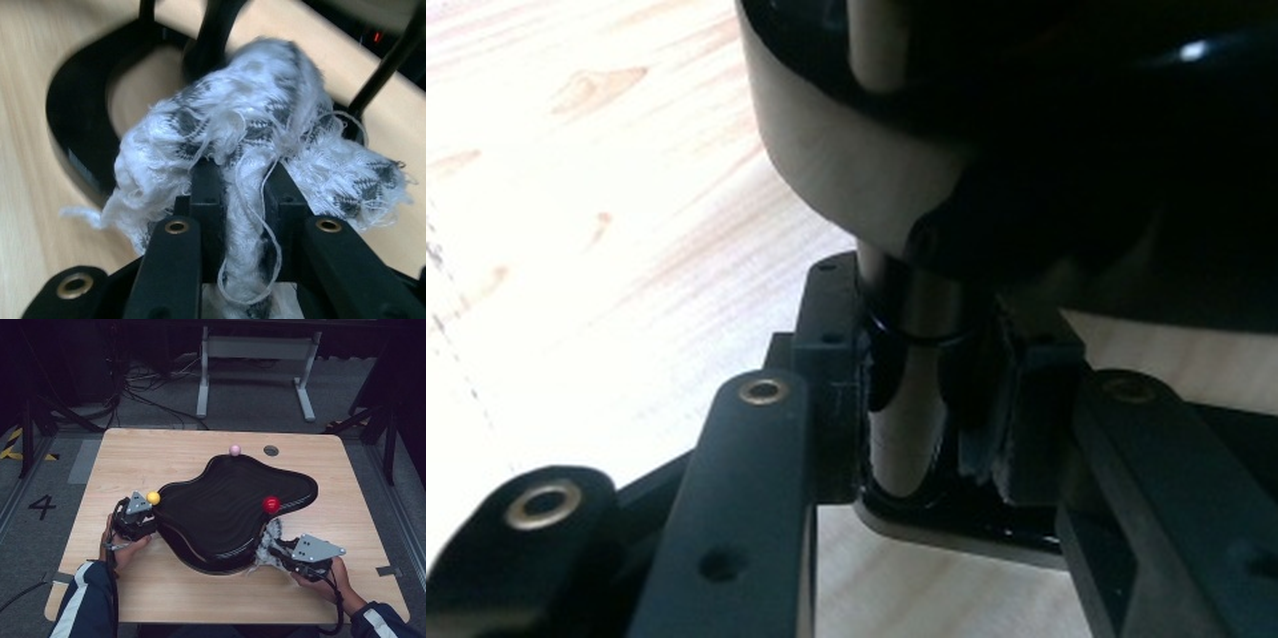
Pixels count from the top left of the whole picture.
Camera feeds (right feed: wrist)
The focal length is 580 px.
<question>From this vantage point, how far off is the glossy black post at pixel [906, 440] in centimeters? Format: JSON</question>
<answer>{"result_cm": 9.8}</answer>
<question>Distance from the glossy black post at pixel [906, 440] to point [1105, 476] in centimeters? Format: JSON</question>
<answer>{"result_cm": 3.8}</answer>
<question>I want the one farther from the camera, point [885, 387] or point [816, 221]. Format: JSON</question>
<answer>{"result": "point [816, 221]"}</answer>
